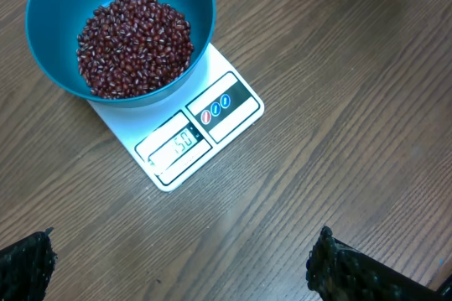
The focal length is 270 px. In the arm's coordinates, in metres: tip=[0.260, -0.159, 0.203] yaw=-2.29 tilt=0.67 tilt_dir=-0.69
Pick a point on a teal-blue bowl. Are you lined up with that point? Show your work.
Teal-blue bowl: at (51, 60)
Spot straight below the gripper: (188, 222)
Offset right in the picture ~ -0.126 m
Offset up in the picture ~ 0.146 m
Picture right, in the arm's axes = (cos(yaw), sin(yaw)) = (cos(-2.29), sin(-2.29)) = (-0.659, -0.752)
Picture up, in the arm's axes = (-sin(yaw), cos(yaw)) = (0.752, -0.659)
Move = offset right * picture right + offset up * picture up = -0.126 * (-0.659, -0.752) + 0.146 * (0.752, -0.659) = (0.193, -0.001) m
Goal = tip + move = (0.260, -0.159) + (0.193, -0.001) = (0.453, -0.160) m
Distance to move = sqrt(0.193**2 + (-0.001)**2) = 0.193 m
Lined up (within 0.02 m)? 0.193 >= 0.02, so no
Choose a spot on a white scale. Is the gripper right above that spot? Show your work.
White scale: at (229, 111)
Spot straight below the gripper: (188, 222)
Offset right in the picture ~ 0.044 m
Offset up in the picture ~ 0.121 m
Picture right, in the arm's axes = (cos(yaw), sin(yaw)) = (cos(-2.29), sin(-2.29)) = (-0.659, -0.752)
Picture up, in the arm's axes = (-sin(yaw), cos(yaw)) = (0.752, -0.659)
Move = offset right * picture right + offset up * picture up = 0.044 * (-0.659, -0.752) + 0.121 * (0.752, -0.659) = (0.062, -0.113) m
Goal = tip + move = (0.260, -0.159) + (0.062, -0.113) = (0.322, -0.272) m
Distance to move = sqrt(0.062**2 + (-0.113)**2) = 0.129 m
Lined up (within 0.02 m)? 0.129 >= 0.02, so no
